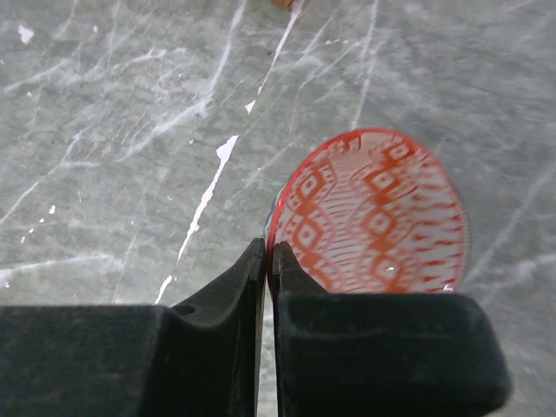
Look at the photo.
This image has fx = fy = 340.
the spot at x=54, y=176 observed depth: 25.2 cm
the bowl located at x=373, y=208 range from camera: 19.8 cm
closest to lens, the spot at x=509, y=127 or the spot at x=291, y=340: the spot at x=291, y=340
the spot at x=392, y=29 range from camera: 25.5 cm
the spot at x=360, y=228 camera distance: 19.9 cm
